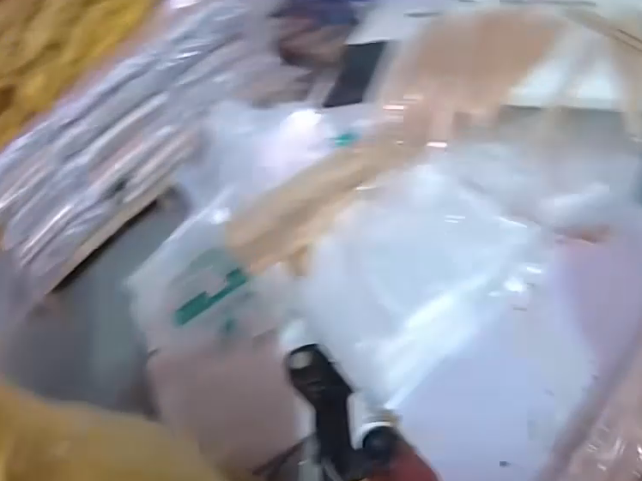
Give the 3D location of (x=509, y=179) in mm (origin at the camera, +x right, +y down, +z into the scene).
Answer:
(212, -73, 574)

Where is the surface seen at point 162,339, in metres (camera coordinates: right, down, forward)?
(-0.389, 0.216, 1.213)

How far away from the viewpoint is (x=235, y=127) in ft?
5.08

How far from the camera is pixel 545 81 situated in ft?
1.87

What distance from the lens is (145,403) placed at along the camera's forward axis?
1.20 metres

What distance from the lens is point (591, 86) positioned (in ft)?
1.80

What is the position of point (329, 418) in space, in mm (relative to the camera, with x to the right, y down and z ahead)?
(6, 256, 737)

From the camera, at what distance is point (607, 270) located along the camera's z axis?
1.670ft

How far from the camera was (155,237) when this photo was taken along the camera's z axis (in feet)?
5.06

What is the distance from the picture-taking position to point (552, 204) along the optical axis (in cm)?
55.0

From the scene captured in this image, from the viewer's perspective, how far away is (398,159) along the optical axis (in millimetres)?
619

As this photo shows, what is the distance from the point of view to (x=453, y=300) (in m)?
0.55
